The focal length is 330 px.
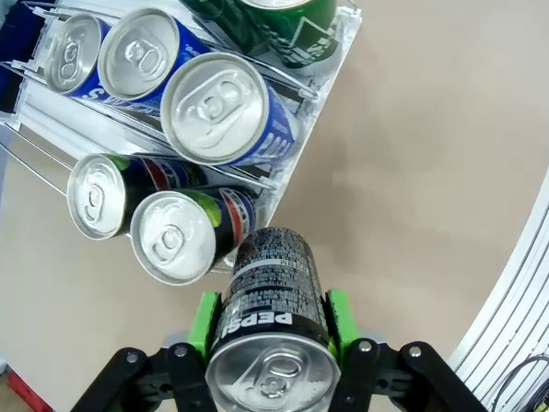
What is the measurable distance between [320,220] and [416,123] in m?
0.12

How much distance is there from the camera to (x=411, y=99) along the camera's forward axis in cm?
25.6

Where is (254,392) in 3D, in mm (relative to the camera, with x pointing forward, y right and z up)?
(105, -7, -66)

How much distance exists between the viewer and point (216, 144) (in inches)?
5.77

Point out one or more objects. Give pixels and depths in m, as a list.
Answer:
- Pepsi can (266, 276): 0.137 m

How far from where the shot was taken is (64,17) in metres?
0.31

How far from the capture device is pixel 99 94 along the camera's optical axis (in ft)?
0.58

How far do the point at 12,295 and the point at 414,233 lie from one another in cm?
55.8

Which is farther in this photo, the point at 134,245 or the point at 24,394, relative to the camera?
the point at 24,394

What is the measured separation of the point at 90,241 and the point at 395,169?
0.33 m

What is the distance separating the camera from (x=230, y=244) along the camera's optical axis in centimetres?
19.5

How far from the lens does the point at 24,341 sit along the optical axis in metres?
0.40

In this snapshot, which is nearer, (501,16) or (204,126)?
(204,126)

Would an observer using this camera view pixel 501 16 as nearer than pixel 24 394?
Yes

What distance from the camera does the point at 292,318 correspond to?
10.9 cm

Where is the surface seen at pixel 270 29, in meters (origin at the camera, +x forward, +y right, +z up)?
(0.161, -0.002, 0.095)

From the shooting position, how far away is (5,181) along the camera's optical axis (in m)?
0.36

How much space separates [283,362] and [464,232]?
231 mm
